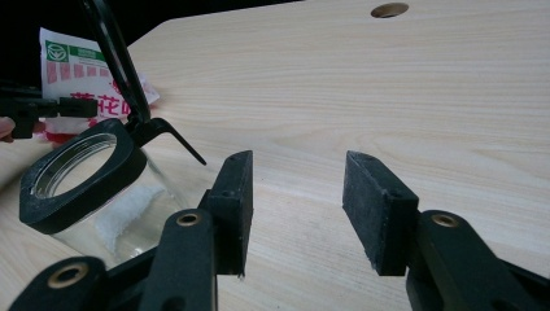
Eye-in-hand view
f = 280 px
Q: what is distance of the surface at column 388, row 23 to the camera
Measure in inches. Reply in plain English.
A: The surface at column 388, row 23 sits 14.3 in from the camera.
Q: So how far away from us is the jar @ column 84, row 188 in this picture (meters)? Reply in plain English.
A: The camera is separated from the jar @ column 84, row 188 by 0.158 m.
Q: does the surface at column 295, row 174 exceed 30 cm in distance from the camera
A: No.
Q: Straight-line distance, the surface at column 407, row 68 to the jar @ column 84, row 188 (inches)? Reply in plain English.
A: The surface at column 407, row 68 and the jar @ column 84, row 188 are 11.6 in apart.
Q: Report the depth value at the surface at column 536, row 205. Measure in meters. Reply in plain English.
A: The estimated depth of the surface at column 536, row 205 from the camera is 0.163 m.
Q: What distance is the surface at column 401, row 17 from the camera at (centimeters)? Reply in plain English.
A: The depth of the surface at column 401, row 17 is 36.6 cm.
